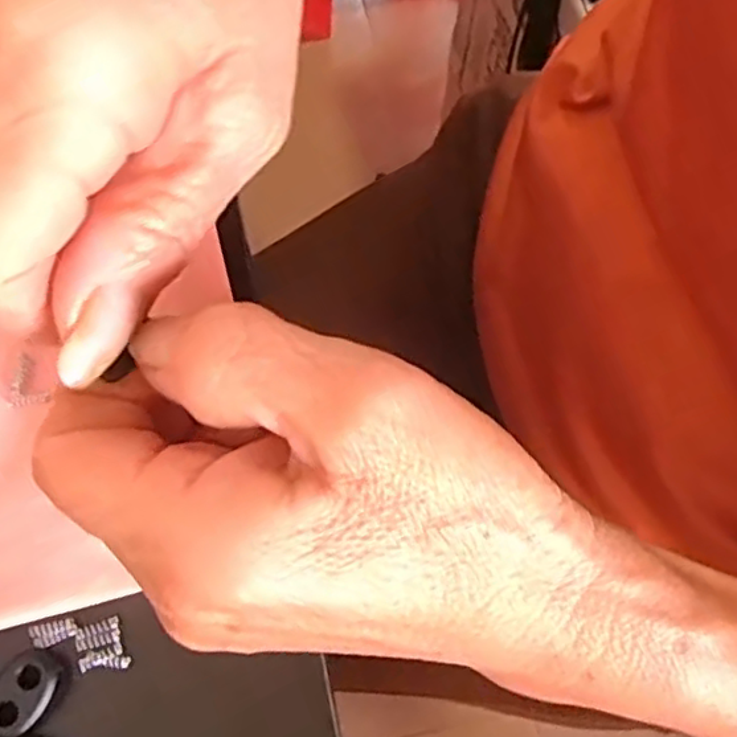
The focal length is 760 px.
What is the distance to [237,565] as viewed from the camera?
0.127 meters

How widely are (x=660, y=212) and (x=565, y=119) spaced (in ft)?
0.291

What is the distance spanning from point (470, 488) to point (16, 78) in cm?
10.1

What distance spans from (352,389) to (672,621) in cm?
8.2

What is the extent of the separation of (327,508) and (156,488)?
3.1 cm

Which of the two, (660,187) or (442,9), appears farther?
(442,9)

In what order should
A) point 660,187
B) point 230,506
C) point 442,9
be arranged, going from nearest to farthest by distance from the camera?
point 230,506, point 660,187, point 442,9

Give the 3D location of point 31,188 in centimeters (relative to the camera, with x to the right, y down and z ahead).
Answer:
(-5.6, -3.0, 12.9)

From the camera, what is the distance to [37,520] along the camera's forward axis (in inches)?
7.84

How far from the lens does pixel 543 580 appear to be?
0.147 m

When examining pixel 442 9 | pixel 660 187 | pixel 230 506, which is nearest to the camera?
pixel 230 506

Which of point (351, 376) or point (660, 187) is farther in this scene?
point (660, 187)

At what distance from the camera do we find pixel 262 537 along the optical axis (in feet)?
0.422

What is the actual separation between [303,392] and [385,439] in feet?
0.055

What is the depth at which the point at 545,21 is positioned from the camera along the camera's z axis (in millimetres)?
651

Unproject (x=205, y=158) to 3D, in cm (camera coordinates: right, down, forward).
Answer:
(-3.2, -4.0, 15.0)

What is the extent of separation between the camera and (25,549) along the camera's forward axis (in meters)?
0.196

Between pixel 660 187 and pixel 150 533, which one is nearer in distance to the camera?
pixel 150 533

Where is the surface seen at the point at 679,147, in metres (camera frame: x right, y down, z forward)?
(0.098, -0.069, 0.245)

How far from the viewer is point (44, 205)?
0.132 meters

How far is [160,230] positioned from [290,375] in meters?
0.041

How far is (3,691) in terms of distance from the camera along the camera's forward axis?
0.183 meters

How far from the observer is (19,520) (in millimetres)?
200
